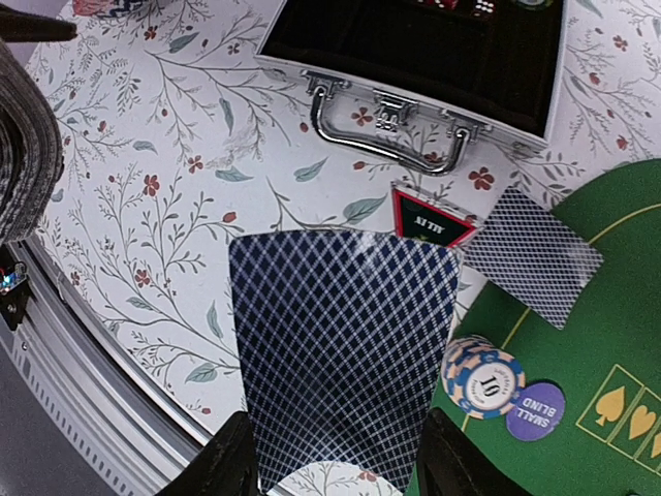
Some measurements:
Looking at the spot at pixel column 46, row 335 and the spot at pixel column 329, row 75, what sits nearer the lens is the spot at pixel column 329, row 75.
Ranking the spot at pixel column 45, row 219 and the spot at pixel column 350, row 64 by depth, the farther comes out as the spot at pixel column 45, row 219.
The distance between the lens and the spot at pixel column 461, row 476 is 6.0 cm.
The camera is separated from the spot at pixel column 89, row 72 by 28.7 cm.
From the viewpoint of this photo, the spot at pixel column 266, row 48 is 21.5 cm away.
